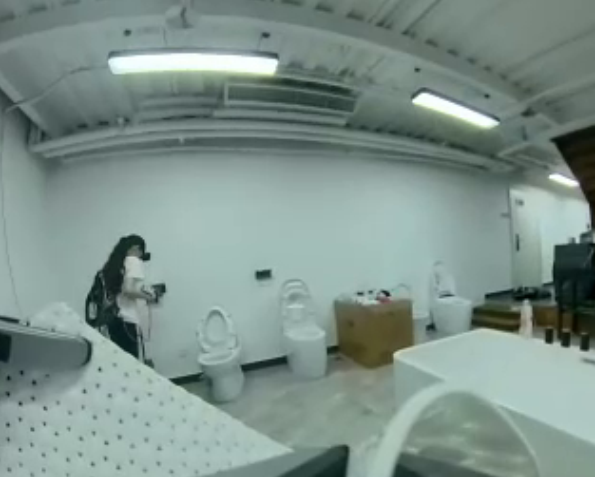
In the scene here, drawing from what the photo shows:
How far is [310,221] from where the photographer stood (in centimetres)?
348.1

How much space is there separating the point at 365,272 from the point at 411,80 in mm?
2280

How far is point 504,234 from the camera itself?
436.8 centimetres

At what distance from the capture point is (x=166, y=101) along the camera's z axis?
280.1 centimetres

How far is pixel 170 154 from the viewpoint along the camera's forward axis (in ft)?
10.570

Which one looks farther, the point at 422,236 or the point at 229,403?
the point at 422,236

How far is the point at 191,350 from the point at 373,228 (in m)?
2.652

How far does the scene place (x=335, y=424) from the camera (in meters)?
1.671

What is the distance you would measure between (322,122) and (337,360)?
2.655 metres

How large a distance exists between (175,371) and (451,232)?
4207 millimetres

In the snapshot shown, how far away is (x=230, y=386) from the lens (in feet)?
7.825

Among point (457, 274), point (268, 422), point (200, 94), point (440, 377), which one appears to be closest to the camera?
point (440, 377)

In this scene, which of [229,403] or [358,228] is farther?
[358,228]

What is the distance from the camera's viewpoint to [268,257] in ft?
10.841

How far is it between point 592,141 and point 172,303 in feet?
19.007

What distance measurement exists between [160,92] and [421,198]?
11.311ft

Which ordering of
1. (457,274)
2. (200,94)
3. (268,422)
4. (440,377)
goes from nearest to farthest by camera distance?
1. (440,377)
2. (268,422)
3. (200,94)
4. (457,274)

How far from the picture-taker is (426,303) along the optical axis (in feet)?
12.346

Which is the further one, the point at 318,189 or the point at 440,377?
the point at 318,189

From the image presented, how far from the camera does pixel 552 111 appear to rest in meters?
2.724

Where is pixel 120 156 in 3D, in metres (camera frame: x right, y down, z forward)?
(-1.959, -0.954, 3.091)

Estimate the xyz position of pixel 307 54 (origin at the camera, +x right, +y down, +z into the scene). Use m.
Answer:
(0.030, -1.622, 2.422)

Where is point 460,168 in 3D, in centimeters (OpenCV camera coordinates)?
(259.3, -125.8, 423.8)
